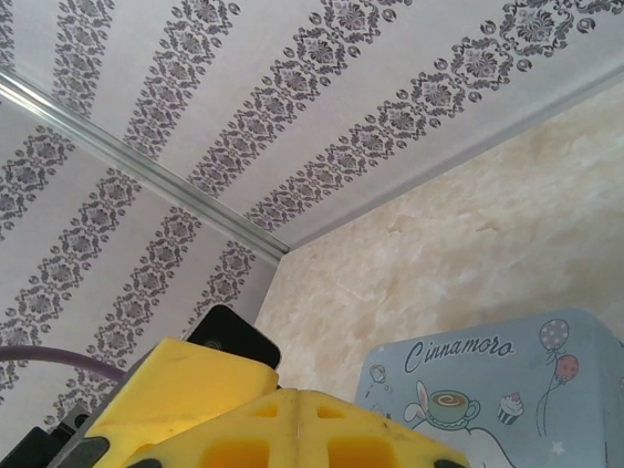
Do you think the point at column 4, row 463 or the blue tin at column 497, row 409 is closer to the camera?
point at column 4, row 463

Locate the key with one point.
key not found

